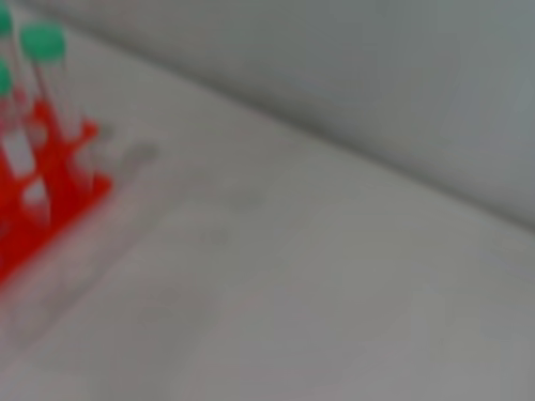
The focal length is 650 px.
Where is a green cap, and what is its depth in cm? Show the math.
Location: (44, 44)
Opposite edges: (22, 44), (64, 40)
Size in pixels = sqrt((64 - 22)^2 + (44 - 40)^2) = 42 px
Real size ≈ 2.0 cm
Distance from the camera = focal length * real size / size in pixels = 650 * 2.0 / 42 = 31.0 cm
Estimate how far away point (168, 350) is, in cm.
35.2
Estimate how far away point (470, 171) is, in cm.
44.2
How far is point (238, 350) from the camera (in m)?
0.36
